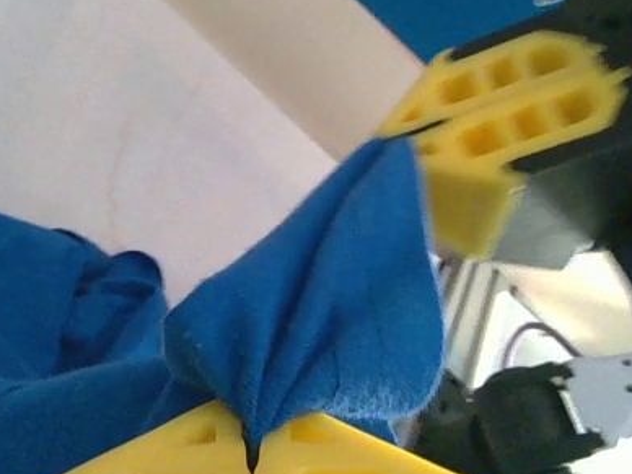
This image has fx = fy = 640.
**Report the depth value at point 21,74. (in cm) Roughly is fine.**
about 52 centimetres

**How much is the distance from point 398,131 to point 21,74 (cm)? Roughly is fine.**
about 46 centimetres

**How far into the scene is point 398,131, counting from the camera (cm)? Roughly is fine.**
about 17 centimetres

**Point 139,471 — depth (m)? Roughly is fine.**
about 0.07 metres

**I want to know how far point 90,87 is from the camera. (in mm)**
about 561 millimetres

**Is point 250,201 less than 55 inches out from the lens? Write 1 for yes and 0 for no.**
1

